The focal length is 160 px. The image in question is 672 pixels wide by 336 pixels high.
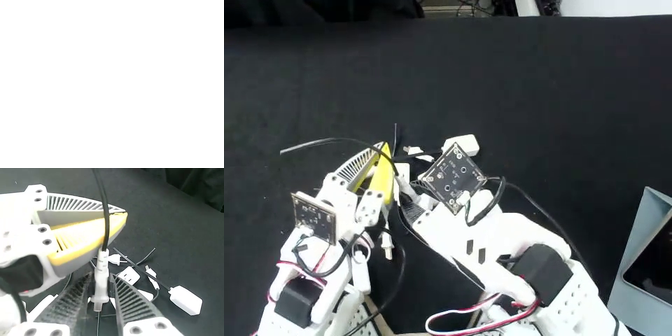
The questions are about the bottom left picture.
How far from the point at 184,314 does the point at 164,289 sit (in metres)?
0.051

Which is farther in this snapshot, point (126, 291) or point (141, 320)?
point (126, 291)

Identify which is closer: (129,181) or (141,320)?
(141,320)

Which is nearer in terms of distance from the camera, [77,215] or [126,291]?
[126,291]

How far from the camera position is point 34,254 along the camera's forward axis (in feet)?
0.284

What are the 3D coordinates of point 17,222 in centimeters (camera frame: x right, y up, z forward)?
(-5.8, 1.7, 9.9)

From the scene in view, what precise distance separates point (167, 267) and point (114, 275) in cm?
22.4

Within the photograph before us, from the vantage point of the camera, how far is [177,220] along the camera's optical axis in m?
0.379

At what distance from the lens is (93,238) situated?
9.9 cm

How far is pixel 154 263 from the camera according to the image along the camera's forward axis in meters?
0.319

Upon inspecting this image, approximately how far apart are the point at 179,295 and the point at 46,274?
239 millimetres

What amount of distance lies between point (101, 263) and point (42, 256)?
39 mm

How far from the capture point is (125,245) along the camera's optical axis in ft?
1.107

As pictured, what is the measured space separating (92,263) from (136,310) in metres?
0.229

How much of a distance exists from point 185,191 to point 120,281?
462mm

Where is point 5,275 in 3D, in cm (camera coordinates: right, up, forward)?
(-5.6, -1.4, 8.5)

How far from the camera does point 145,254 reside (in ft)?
1.077

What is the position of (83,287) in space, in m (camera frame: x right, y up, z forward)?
(-0.018, -0.025, 0.108)

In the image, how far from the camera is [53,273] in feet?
0.337

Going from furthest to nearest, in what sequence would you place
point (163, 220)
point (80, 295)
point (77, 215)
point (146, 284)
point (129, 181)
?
point (129, 181)
point (163, 220)
point (146, 284)
point (77, 215)
point (80, 295)

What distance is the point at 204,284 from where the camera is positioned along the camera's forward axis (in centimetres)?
30.1

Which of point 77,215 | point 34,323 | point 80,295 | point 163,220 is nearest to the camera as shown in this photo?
point 34,323

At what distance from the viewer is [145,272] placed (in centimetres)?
29.6
